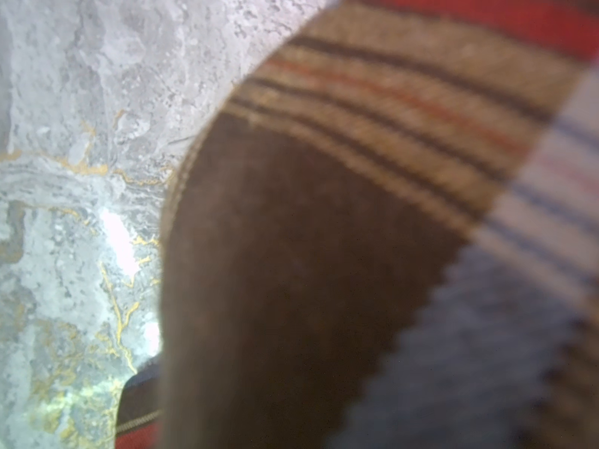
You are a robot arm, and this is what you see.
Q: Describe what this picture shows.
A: A blurry close-up of plaid fabric in brown, tan, red and grey-blue in front of a shiny grey marbled surface with gold veins.
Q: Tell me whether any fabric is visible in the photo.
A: Yes, there is fabric in view.
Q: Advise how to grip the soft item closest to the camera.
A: Pinch a fold gently and lift slowly.
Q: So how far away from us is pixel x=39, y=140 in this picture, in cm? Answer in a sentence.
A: It's 11.0 cm away.
